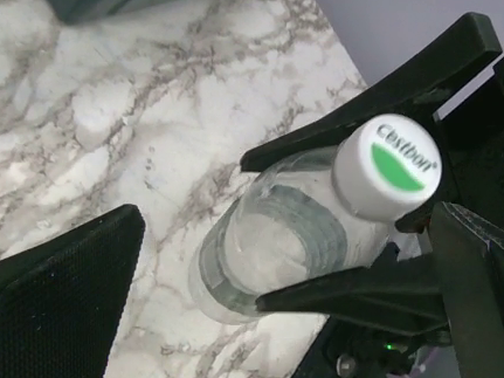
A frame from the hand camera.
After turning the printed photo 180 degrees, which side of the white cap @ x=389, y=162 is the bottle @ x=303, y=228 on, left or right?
right
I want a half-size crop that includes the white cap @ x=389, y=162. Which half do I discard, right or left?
left
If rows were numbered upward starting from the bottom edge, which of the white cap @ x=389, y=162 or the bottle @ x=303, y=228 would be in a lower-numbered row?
the bottle
